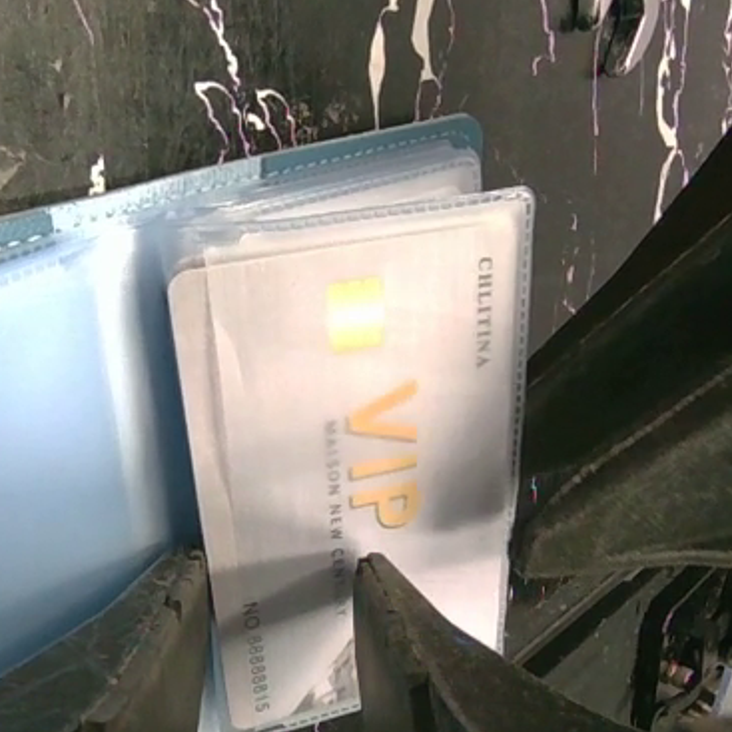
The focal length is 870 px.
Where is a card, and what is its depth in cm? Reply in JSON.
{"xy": [358, 437], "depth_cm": 14.1}
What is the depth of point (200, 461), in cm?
13.4
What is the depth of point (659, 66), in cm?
24.5
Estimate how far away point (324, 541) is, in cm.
14.8
